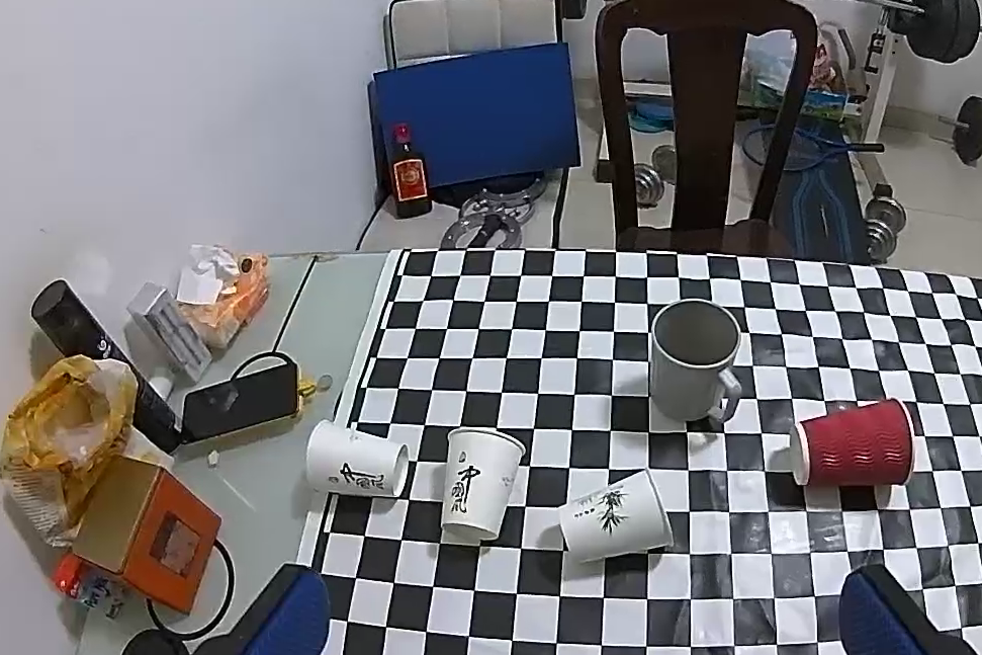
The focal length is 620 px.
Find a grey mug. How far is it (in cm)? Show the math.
Pixel: (696, 333)
Opposite edges: (695, 300), (695, 419)
Span in the image = 419 - 300 = 119 px
True span ~ 12.5 cm
Depth = focal length * true span / span in the image = 620 * 12.5 / 119 = 65.1 cm
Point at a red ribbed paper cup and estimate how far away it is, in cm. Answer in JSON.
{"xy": [847, 447], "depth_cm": 56.5}
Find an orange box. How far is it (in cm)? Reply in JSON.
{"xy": [146, 529], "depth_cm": 48.0}
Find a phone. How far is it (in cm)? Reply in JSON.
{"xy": [230, 406], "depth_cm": 67.3}
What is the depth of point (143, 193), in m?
0.620
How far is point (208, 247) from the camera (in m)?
0.730
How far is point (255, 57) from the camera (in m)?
0.799
